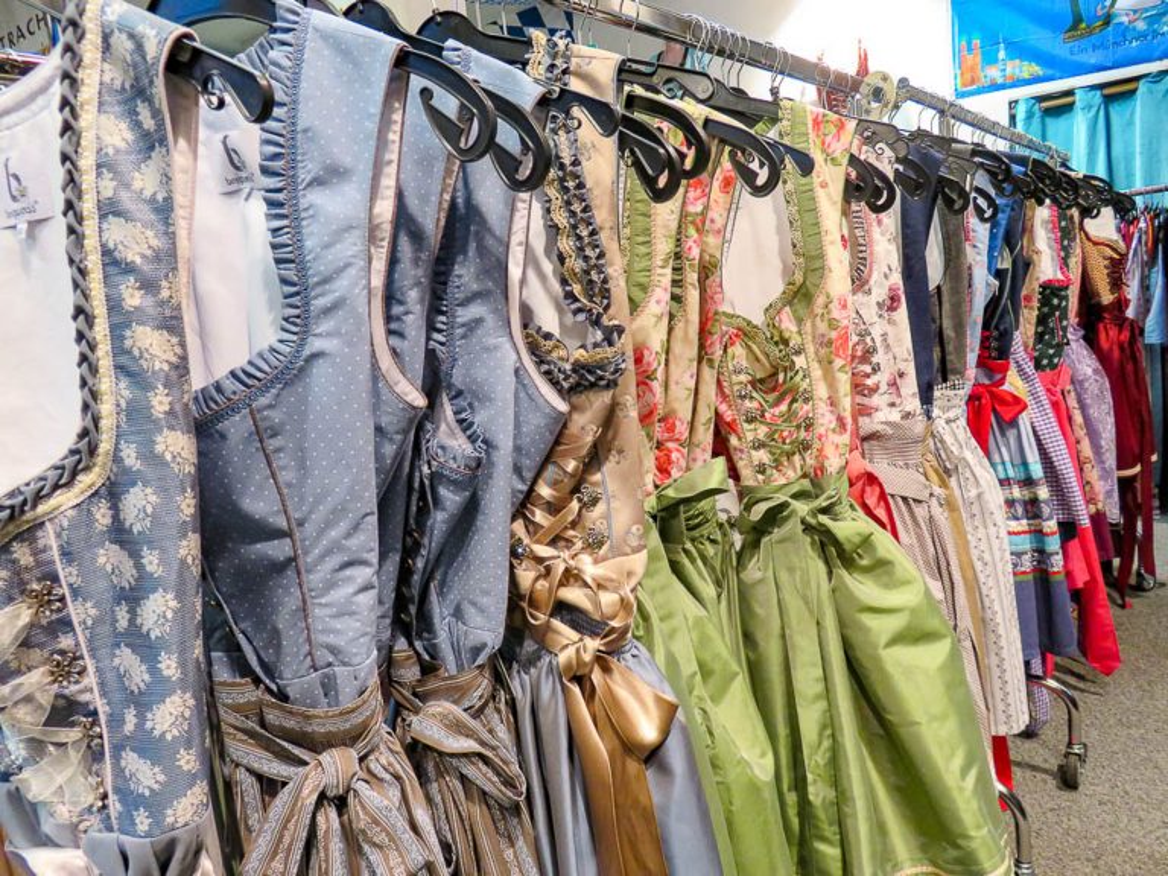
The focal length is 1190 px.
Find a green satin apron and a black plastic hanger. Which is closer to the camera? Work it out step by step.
Green satin apron: at (710, 666), depth: about 123.1 cm
Black plastic hanger: at (466, 95), depth: about 90.1 cm
Compare the depths: 90.1 < 123.1
Closer: black plastic hanger
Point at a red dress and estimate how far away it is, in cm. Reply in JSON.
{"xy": [1126, 394], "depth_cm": 302.5}
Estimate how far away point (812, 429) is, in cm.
138.7
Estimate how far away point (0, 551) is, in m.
0.824
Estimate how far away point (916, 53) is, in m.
4.012
